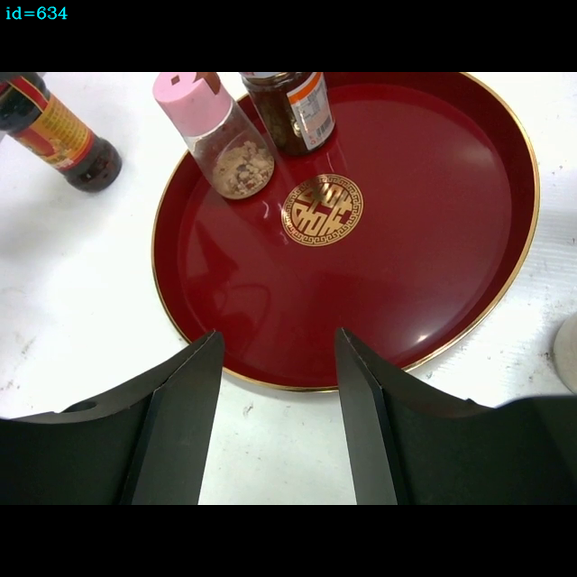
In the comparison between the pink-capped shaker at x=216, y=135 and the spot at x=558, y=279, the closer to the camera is the spot at x=558, y=279.
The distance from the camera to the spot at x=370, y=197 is 11 inches.
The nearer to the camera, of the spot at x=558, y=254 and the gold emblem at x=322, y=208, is the spot at x=558, y=254.
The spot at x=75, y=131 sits 14 inches from the camera.
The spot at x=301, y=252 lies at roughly 11 inches from the camera.
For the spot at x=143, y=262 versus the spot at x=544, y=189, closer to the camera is the spot at x=544, y=189.
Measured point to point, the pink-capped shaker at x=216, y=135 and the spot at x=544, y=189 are 10 inches apart.
